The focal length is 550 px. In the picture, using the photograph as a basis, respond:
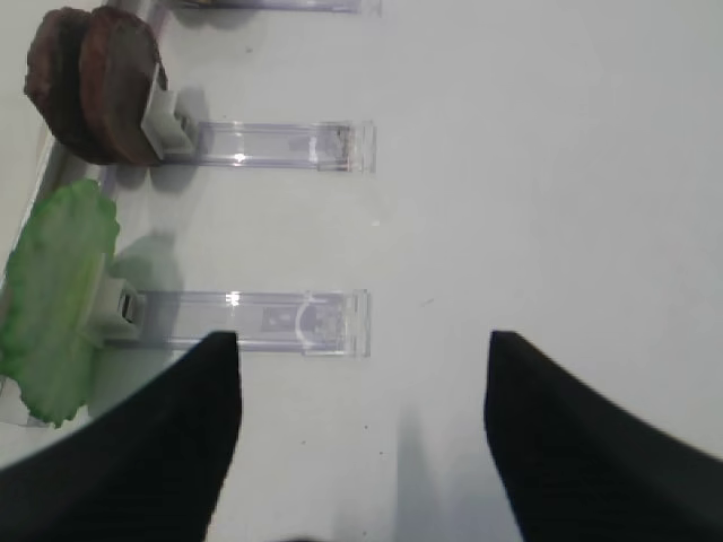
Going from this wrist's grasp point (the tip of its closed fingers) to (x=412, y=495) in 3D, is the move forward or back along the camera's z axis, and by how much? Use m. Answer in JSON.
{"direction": "forward", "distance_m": 0.156}

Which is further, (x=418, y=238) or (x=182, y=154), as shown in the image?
(x=182, y=154)

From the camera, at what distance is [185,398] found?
0.289ft

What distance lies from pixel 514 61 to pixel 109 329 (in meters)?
0.328

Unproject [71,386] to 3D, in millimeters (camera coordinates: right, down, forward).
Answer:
(-141, 64, 268)

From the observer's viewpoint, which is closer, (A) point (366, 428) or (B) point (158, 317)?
(A) point (366, 428)

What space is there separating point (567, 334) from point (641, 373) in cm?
4.3

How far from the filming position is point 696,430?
0.294 m

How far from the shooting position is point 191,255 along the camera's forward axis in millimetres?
336

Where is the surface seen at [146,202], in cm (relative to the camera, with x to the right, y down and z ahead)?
(-13.9, -3.3, 35.2)

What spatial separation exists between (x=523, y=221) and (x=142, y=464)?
1.017 ft

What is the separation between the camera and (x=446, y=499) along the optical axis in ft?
0.912

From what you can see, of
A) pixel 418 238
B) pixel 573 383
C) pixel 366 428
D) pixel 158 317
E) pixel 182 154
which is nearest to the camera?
pixel 573 383

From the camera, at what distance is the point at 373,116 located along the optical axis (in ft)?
1.267

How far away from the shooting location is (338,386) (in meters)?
0.302

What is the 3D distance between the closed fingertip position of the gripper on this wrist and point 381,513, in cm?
18.4

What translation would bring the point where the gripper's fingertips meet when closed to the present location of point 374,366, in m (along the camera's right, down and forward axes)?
(0.006, 0.038, 0.185)

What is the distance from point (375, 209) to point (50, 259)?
0.184 metres

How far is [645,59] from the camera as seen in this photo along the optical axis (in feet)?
1.352

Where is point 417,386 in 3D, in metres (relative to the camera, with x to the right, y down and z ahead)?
(0.029, 0.073, 0.302)

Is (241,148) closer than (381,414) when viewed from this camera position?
No

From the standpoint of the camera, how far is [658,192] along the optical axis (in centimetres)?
35.9

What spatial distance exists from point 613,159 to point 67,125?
1.100 ft

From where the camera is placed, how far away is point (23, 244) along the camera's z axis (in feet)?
0.731

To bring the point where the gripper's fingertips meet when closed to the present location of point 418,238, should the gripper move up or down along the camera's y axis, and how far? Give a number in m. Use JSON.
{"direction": "up", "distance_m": 0.034}

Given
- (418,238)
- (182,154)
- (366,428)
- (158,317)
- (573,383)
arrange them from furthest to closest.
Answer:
(182,154) → (418,238) → (158,317) → (366,428) → (573,383)

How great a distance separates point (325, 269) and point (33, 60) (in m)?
0.191
